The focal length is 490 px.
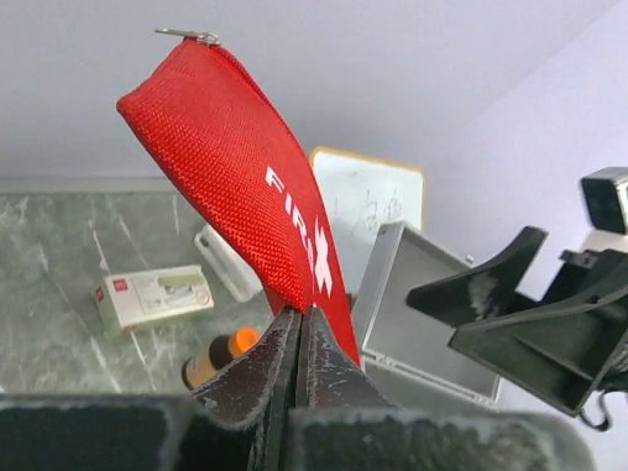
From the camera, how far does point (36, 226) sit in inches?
19.42

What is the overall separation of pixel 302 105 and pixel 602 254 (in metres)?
0.443

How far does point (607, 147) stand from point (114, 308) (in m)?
0.770

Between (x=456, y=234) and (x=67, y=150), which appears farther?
(x=456, y=234)

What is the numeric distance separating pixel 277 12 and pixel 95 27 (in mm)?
173

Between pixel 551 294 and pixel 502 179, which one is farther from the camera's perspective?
pixel 502 179

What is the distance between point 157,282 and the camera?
0.505m

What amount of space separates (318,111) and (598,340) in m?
0.509

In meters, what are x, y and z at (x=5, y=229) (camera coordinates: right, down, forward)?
(-0.299, -0.006, 0.472)

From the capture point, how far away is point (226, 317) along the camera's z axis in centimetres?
58.6

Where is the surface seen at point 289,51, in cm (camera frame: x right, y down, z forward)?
(-2.7, -20.6, 55.3)

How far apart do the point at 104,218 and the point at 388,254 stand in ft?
1.068

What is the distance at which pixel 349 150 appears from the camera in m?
0.837

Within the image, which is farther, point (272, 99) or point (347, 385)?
point (272, 99)

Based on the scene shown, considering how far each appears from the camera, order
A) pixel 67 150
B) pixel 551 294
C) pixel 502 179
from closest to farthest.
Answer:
pixel 551 294
pixel 67 150
pixel 502 179

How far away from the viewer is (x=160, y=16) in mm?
434

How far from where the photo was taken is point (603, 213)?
0.337 m

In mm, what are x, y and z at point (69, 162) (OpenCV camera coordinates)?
(-273, -81, 548)

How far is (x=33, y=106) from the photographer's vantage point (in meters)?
0.458

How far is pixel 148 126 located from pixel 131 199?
500 millimetres

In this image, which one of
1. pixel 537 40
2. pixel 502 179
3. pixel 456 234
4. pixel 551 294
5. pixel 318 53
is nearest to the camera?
pixel 551 294

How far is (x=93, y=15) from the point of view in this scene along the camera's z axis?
40.4 centimetres

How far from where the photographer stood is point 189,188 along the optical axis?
126mm
